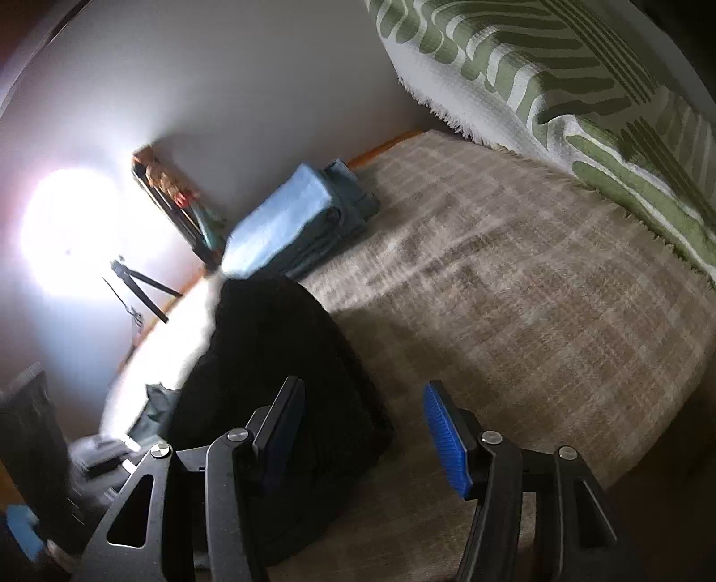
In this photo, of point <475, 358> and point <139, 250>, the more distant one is point <139, 250>.
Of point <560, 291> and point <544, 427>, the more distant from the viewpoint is point <560, 291>.
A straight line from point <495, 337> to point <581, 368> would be 6.5 cm long.
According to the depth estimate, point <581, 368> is 12.7 cm from the camera.
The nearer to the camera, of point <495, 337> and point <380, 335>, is point <495, 337>.
